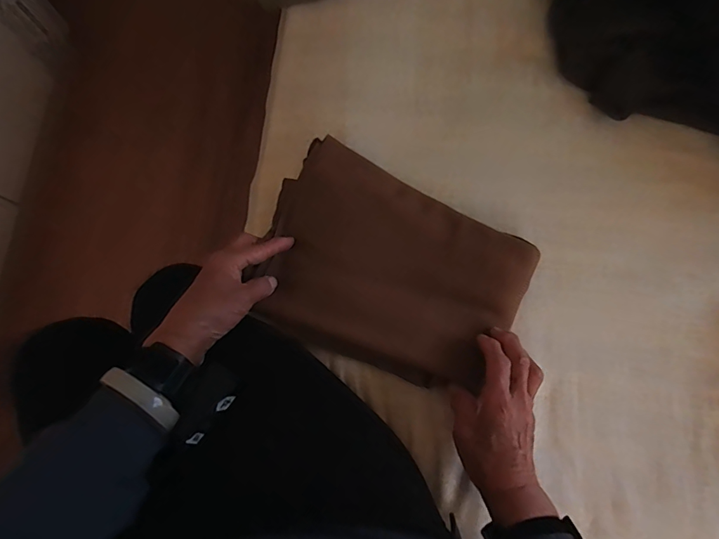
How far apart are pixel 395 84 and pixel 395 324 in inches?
12.05

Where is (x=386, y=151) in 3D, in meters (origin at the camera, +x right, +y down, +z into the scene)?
(0.035, -0.148, 0.533)

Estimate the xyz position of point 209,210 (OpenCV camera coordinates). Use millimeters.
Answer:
(-406, -163, 1193)

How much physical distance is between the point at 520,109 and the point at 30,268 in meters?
1.09

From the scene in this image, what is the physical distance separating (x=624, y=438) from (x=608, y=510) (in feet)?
0.27

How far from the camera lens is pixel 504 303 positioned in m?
0.48

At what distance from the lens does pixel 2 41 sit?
3.273 ft

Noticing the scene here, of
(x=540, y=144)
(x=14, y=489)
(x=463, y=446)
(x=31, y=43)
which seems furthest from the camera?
(x=31, y=43)

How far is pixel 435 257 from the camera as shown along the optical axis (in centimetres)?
48.8

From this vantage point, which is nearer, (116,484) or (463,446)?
(116,484)

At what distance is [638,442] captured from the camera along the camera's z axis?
492mm

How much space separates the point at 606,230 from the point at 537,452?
0.920 ft

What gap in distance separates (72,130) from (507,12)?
98.4 cm

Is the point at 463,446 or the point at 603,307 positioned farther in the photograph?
the point at 603,307

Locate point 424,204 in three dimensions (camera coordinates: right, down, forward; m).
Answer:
(0.076, -0.075, 0.491)

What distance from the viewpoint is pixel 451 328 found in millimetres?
477

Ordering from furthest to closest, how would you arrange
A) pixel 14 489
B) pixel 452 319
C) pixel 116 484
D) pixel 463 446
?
1. pixel 452 319
2. pixel 463 446
3. pixel 116 484
4. pixel 14 489

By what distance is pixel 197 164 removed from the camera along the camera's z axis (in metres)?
1.15

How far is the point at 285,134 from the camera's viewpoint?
1.808 ft

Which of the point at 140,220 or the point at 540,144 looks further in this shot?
the point at 140,220

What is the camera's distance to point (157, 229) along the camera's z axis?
1.15 metres

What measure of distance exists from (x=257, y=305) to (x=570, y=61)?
0.51 m

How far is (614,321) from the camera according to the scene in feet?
1.67
